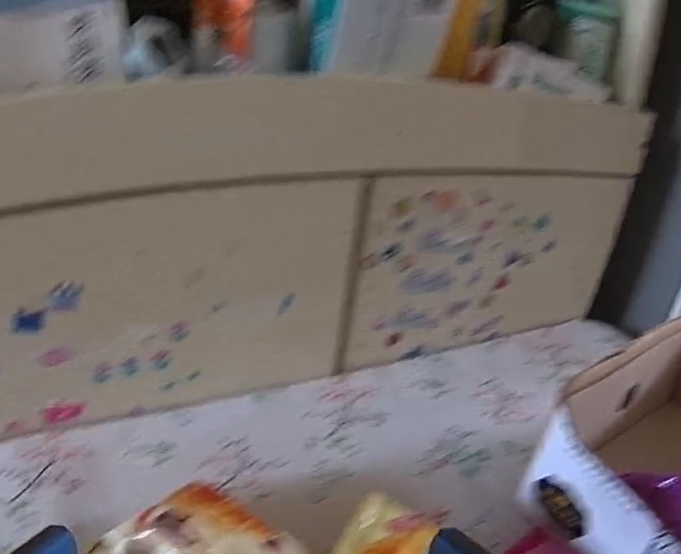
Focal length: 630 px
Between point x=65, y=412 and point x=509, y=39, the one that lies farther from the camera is point x=509, y=39.
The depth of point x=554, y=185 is 45.9 cm.
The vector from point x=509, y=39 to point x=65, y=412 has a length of 43.5 cm.
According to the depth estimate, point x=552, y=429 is 31.9 cm from the camera.
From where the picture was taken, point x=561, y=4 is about 46.4 cm away.
